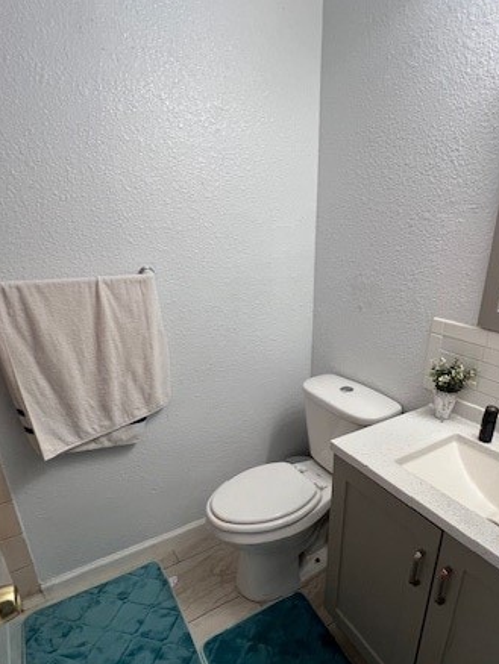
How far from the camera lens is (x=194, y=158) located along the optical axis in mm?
1487

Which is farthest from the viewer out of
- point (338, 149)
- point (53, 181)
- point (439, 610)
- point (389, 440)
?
point (338, 149)

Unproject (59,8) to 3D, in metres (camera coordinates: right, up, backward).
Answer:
(-0.49, 0.84, -1.26)

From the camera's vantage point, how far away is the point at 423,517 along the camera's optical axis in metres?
0.84

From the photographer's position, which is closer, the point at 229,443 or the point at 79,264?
the point at 79,264

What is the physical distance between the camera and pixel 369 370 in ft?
5.12

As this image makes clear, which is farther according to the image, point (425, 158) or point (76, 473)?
point (76, 473)

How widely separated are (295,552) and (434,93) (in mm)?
1598

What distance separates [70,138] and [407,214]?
3.40 feet

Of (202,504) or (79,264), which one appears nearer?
(79,264)

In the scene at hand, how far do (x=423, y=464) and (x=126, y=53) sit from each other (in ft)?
4.79

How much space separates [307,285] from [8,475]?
4.36 feet

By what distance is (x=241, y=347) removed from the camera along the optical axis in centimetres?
172

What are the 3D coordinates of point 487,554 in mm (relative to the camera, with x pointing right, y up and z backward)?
(460, -429, -693)

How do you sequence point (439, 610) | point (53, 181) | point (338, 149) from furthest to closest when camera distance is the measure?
point (338, 149) > point (53, 181) > point (439, 610)

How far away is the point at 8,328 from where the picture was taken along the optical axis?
1269mm

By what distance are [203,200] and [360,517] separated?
1171 millimetres

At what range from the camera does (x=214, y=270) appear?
160cm

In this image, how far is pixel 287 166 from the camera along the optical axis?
1650mm

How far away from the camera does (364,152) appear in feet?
4.85

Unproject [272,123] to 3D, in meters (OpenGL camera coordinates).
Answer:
(0.09, 0.74, -1.59)

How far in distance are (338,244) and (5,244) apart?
1113 mm

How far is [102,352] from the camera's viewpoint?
1.41m
